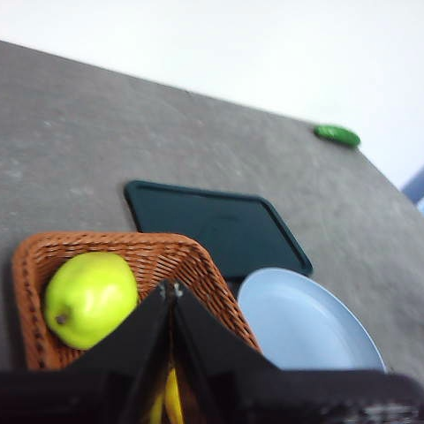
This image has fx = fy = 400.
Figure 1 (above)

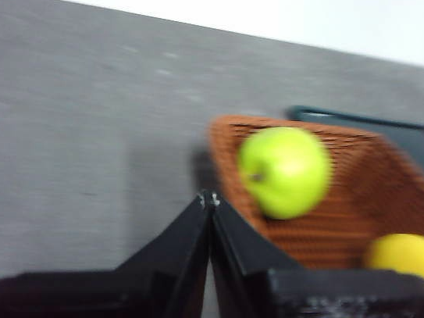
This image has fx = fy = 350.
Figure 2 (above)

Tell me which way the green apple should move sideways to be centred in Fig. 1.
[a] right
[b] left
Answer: a
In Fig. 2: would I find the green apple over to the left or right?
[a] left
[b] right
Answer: b
